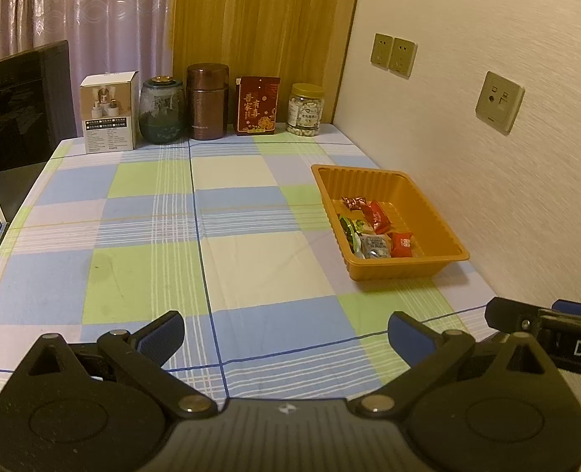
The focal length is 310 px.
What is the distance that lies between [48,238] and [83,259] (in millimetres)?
107

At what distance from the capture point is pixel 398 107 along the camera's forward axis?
27.15 inches

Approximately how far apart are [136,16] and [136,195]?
125.0 centimetres

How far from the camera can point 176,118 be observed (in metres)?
0.735

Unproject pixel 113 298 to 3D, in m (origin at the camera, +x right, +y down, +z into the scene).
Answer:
(-0.244, 0.086, 0.379)

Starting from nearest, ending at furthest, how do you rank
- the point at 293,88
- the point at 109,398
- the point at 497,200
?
the point at 109,398 < the point at 497,200 < the point at 293,88

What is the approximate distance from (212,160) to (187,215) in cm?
22.0

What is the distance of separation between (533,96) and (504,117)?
0.071m

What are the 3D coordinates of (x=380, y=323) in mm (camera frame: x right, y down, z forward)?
(124, 121, 411)

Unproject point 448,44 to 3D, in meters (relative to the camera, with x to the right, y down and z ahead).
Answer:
(0.322, -0.390, 0.493)

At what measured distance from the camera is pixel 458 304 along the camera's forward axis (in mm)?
453

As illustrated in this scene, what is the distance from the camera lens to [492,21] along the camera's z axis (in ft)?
1.228

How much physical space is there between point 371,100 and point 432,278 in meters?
0.530

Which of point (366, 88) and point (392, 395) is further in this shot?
point (366, 88)

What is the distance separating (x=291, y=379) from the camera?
334 mm

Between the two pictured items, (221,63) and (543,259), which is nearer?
(543,259)

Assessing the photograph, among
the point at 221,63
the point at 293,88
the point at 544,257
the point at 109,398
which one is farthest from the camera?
the point at 293,88

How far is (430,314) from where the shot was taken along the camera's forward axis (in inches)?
16.94

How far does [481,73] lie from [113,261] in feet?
2.326

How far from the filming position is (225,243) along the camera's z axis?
0.501m

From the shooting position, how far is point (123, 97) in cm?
61.4

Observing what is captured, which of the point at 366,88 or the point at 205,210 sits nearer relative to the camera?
the point at 205,210

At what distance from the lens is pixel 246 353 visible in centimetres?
35.3
